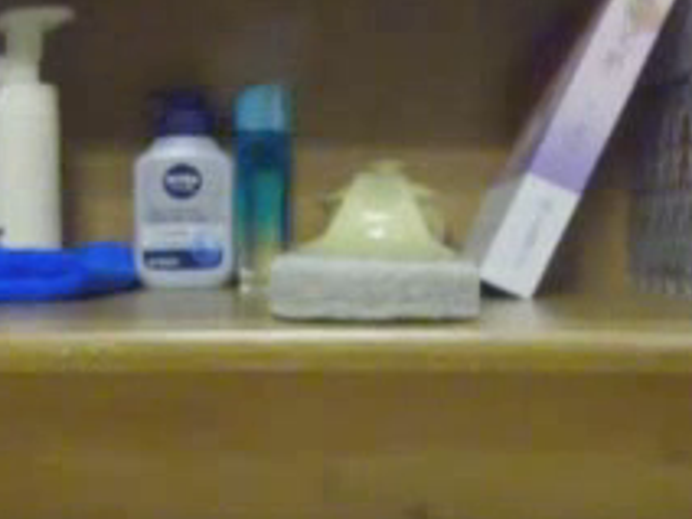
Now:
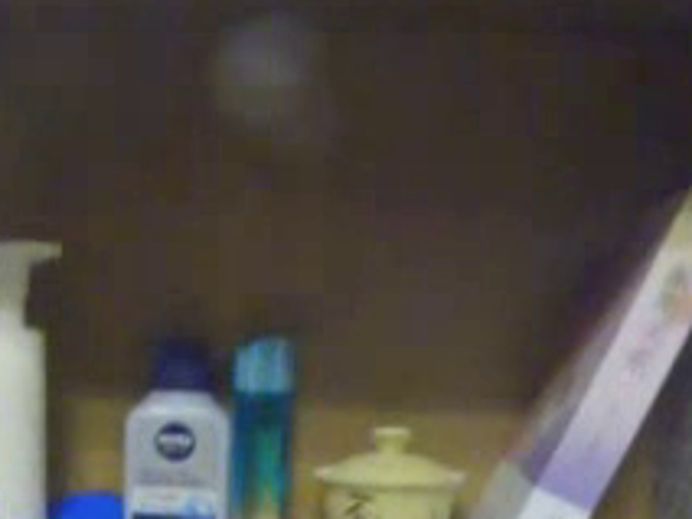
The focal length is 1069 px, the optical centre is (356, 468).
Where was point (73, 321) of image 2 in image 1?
[82, 85]
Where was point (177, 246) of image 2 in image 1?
[176, 23]
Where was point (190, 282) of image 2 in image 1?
[189, 54]
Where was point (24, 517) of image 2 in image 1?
[43, 240]
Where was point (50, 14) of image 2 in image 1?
out of view
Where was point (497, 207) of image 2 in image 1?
out of view
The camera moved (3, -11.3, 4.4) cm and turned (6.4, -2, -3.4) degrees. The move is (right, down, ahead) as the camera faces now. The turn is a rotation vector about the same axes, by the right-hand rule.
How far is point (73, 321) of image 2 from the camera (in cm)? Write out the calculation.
In image 1: (82, 85)
Lens distortion: too large to triangulate
Depth ≈ 64.6 cm
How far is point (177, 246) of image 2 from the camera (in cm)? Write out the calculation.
In image 1: (176, 23)
Lens distortion: too large to triangulate
Depth ≈ 63.9 cm
